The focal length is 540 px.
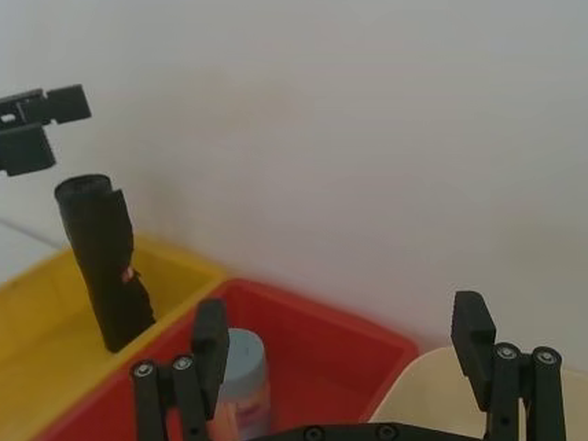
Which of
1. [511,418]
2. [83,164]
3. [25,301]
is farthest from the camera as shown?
[83,164]

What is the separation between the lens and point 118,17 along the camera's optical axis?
0.45 metres

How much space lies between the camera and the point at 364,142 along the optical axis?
1.219 feet

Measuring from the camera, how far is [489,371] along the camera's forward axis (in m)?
0.15

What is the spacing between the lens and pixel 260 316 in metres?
0.47

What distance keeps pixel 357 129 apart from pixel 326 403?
219 mm

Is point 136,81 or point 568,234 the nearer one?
point 568,234

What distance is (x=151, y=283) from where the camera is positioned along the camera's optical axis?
542 millimetres

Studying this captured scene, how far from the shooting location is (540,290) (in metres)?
0.35

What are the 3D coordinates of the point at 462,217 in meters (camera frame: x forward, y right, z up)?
(0.356, 0.112, 0.002)

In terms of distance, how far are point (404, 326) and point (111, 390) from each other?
8.63 inches

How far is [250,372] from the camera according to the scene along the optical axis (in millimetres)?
368

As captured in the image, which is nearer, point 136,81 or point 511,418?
point 511,418

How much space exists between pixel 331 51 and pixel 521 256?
0.18 metres

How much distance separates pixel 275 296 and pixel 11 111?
24.4 cm

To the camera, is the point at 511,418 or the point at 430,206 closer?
the point at 511,418

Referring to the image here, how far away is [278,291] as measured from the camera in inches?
18.10

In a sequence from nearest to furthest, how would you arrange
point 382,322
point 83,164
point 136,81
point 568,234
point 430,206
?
point 568,234 → point 430,206 → point 382,322 → point 136,81 → point 83,164

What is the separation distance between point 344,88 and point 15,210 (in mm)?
545

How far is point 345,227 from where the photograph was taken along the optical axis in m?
0.41

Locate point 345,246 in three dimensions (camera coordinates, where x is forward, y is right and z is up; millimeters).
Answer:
(424, 40, -20)

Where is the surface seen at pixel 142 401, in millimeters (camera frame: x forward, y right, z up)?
(143, -39, -46)

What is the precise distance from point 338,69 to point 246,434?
10.34 inches
